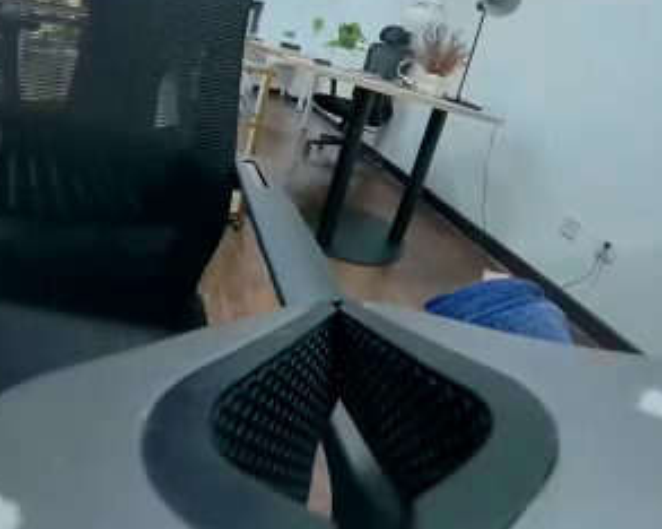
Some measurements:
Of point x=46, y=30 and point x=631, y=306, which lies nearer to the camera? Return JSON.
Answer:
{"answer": "point x=46, y=30"}
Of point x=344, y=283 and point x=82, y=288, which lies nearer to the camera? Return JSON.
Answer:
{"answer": "point x=82, y=288"}
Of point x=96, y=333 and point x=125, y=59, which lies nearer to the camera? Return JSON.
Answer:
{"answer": "point x=125, y=59"}
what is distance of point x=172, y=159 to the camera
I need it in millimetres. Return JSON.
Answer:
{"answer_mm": 321}
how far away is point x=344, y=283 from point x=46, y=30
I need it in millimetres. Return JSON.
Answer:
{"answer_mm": 1195}
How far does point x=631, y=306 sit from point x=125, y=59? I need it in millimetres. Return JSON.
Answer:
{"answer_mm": 1764}
